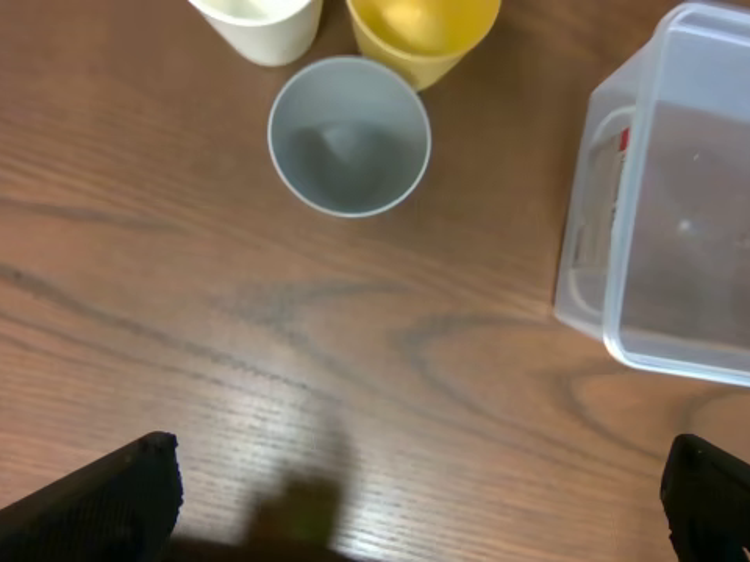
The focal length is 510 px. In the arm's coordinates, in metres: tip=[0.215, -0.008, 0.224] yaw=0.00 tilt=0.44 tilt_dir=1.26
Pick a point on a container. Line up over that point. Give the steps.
Container: pixel (735, 280)
Where the gripper would land: (359, 319)
Offset right in the image ≈ 0.268 m
Offset up in the image ≈ 0.027 m
Image right, in the arm's axes = (cos(yaw), sin(yaw)) = (cos(0.00), sin(0.00)) = (1.000, 0.000)
Image up, in the arm's axes = (-sin(yaw), cos(yaw)) = (0.000, 1.000)
Move = offset right × image right + offset up × image up = 0.268 × (1.000, 0.000) + 0.027 × (0.000, 1.000) = (0.268, 0.027) m
New position = tip + move = (0.215, -0.008) + (0.268, 0.027) = (0.483, 0.019) m
Distance to move = √(0.268² + 0.027²) = 0.269 m
Lined up before the move (within 0.02 m)? 0.269 ≥ 0.02, so no
